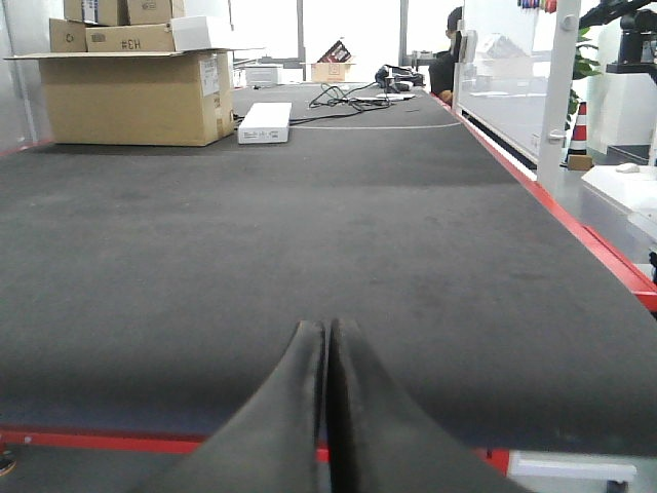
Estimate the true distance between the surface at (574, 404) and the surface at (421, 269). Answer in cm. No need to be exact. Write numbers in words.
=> twenty-three centimetres
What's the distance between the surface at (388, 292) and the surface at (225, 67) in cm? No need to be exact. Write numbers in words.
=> one hundred sixteen centimetres
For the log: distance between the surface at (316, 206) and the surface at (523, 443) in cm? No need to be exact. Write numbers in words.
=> fifty-two centimetres
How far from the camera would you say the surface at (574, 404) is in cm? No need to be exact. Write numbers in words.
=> forty-three centimetres
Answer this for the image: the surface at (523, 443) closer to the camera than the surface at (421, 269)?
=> yes
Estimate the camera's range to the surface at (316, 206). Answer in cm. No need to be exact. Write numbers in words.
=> eighty-seven centimetres
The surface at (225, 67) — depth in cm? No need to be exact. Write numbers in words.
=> one hundred fifty-one centimetres
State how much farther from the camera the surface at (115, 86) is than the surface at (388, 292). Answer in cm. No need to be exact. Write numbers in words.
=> eighty centimetres
